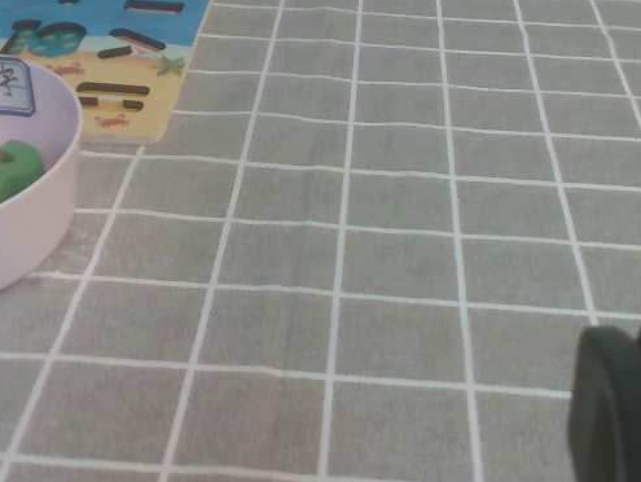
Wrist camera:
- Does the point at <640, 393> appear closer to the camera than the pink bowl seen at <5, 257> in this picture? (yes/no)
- yes
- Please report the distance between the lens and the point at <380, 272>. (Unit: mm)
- Somewhere near 318 mm.
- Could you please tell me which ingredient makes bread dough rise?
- Yeast, usually.
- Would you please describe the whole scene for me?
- A grey surface with a white grid pattern fills most of the view. On the left, partly out of frame, is a pale pinkish-purple container with a green object inside, and behind it is a colourful beach-themed board with slots. A dark, rounded object is partly visible at the lower right edge.
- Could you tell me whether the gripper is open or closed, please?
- I can't tell for certain, as only a dark part that may belong to the gripper is visible at the right edge.
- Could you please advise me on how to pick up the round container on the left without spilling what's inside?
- Grip it gently by the rim or sides and keep it level as you lift.
